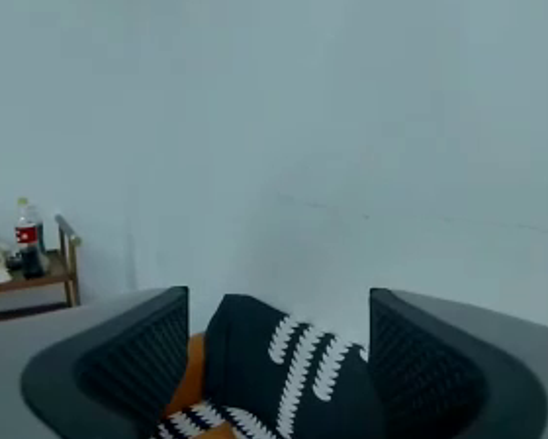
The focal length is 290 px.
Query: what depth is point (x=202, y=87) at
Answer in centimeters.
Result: approximately 83.0 centimeters
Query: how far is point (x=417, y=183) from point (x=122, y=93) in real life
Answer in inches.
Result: approximately 44.7 inches
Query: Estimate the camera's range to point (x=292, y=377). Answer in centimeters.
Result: approximately 64.4 centimeters
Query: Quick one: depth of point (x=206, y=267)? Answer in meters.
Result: approximately 0.927 meters
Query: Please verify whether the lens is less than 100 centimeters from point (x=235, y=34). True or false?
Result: true
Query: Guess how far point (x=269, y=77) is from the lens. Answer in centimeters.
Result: approximately 66.5 centimeters
